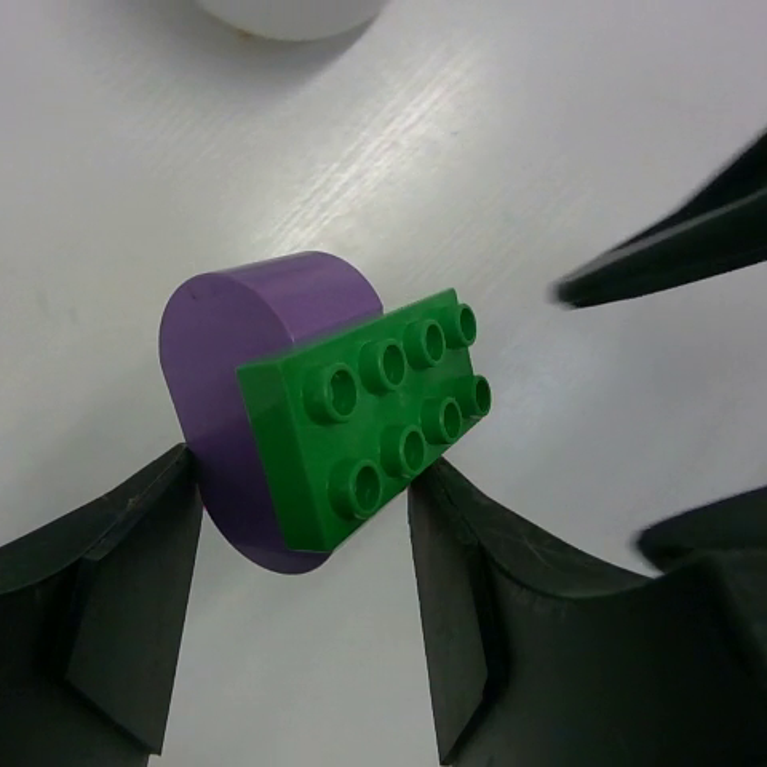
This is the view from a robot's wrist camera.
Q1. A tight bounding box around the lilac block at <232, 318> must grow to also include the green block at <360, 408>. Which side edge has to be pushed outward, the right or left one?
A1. Right.

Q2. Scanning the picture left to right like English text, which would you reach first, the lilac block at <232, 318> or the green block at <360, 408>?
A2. The lilac block.

